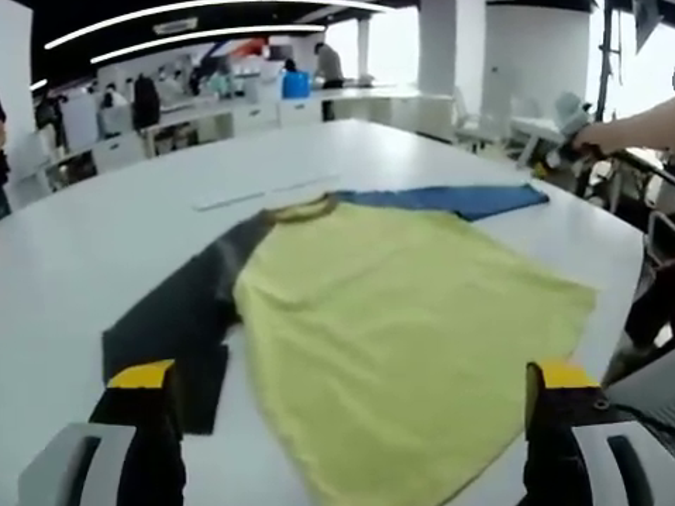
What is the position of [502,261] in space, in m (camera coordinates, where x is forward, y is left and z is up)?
(0.338, -0.208, -0.012)

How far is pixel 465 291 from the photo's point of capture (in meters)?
0.30

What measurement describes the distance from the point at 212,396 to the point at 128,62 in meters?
6.86

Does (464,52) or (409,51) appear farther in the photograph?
(409,51)

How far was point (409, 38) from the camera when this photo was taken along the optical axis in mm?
4262

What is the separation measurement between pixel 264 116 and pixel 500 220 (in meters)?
2.19

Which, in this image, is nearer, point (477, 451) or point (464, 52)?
point (477, 451)

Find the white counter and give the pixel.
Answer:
(28, 289)

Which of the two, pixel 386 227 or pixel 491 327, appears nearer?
pixel 491 327

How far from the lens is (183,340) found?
251 millimetres

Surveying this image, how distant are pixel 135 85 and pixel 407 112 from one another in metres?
2.65

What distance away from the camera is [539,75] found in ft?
10.62

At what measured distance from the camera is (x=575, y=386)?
6.7cm

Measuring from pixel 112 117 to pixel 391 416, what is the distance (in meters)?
2.46

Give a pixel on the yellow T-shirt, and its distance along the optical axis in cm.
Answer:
[402,338], 25.2 cm

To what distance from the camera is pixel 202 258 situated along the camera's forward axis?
0.36 m

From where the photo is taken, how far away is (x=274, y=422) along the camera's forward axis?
0.19m

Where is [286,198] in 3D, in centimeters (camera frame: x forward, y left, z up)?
(51.7, 9.0, 9.6)

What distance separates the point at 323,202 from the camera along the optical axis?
18.91 inches
